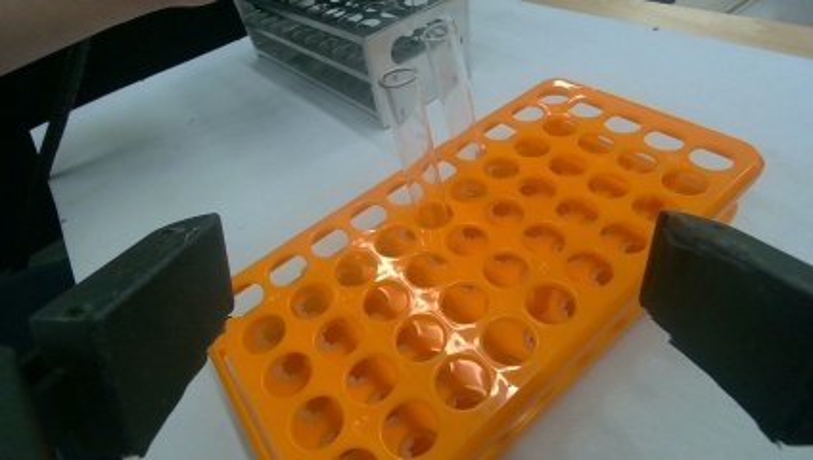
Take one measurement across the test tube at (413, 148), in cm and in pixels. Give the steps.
Physical size ≈ 1.3 cm
Edges: (400, 152), (431, 144)
Size in pixels = sqrt((431 - 400)^2 + (152 - 144)^2) = 32 px
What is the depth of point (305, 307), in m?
0.178
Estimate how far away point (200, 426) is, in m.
0.195
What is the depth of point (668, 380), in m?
0.175
